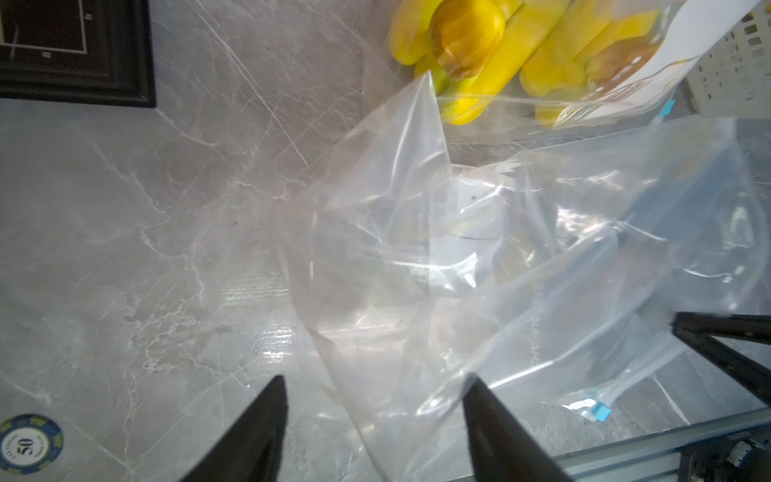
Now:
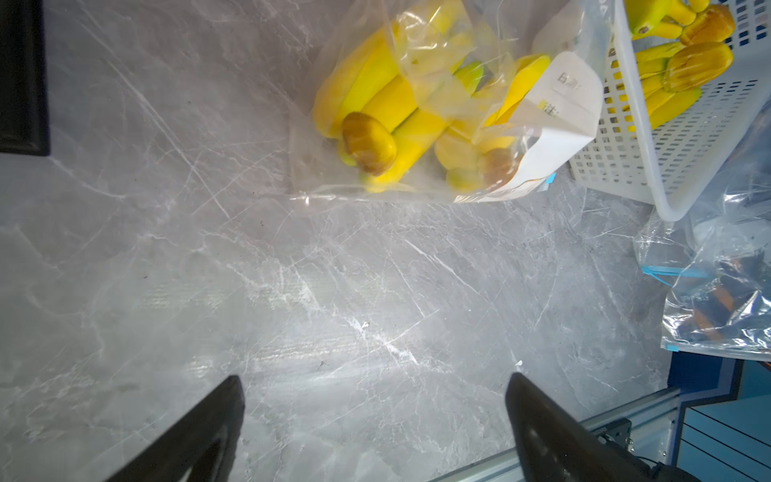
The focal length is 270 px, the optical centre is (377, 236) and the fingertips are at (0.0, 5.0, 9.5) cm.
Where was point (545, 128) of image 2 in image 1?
out of view
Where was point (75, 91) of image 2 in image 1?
[174, 46]
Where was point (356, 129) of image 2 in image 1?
[454, 8]
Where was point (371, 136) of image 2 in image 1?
[473, 11]
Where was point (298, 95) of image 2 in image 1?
[369, 32]
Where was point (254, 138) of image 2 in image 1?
[328, 81]
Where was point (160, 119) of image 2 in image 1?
[243, 67]
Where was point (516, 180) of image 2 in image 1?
[653, 65]
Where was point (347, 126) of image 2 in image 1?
[441, 12]
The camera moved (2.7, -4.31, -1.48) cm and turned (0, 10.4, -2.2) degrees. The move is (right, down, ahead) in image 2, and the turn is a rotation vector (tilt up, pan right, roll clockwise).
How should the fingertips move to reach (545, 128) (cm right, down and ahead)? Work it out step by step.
Same point in image 1: out of view, so can't triangulate
Estimated depth ≈ 15.8 cm
Right of the camera ≈ 9.8 cm
Down from the camera ≈ -5.9 cm
From the fingertips = (right, down, depth) - fingertips = (9.8, -5.9, 15.8) - (0.0, 5.0, 9.5) = (9.8, -10.9, 6.3) cm
Would closing now pinch that exact spot? no
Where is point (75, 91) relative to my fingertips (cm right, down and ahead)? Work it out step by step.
Same point in image 1: (174, 46)
Lens distortion: small
Corrected for the turn = (174, 46) rotated by (0, -10.4, 2.2) degrees = (94, 3)
Parallax in y = 3 - 91 = -88 px
Pixels from centre = 3 - 236 = -233 px
Depth = (focal length × move down - pixels from centre × move ahead) / parallax = (270 × (-4.31) - (-233) × (-1.48)) / (-88) = (-1163.7 - 344.84) / (-88) = -1508.54 / (-88) = 17.1 cm
Right of the camera ≈ -19.2 cm
Down from the camera ≈ -8.7 cm
From the fingertips = (right, down, depth) - fingertips = (-19.2, -8.7, 17.1) - (0.0, 5.0, 9.5) = (-19.2, -13.7, 7.6) cm
Would closing now pinch that exact spot? no
